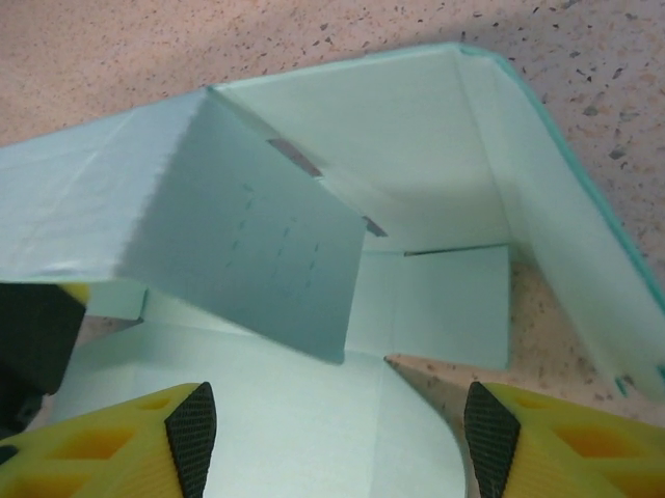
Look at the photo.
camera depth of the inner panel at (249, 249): 74 mm.
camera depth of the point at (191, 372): 194 mm.
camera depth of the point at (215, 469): 175 mm.
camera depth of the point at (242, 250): 73 mm.
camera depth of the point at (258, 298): 74 mm.
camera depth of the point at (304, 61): 202 mm.
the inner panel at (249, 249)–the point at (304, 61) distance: 159 mm.
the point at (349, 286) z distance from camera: 97 mm.
